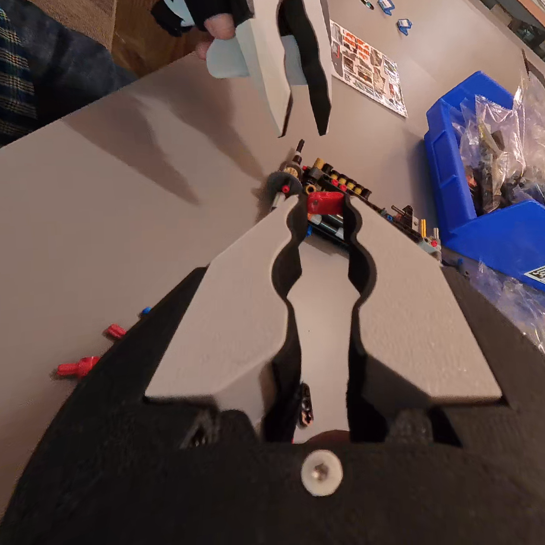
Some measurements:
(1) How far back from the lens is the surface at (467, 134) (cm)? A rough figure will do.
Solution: Depth: 36 centimeters.
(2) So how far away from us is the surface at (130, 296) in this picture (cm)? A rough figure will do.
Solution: 21 centimeters, roughly.
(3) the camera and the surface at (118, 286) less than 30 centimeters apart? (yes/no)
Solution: Yes
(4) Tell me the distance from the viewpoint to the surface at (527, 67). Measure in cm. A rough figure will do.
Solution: That's 104 centimeters.
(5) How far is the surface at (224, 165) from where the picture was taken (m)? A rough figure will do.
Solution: 0.27 meters or so.
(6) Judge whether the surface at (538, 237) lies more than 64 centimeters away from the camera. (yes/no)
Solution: No
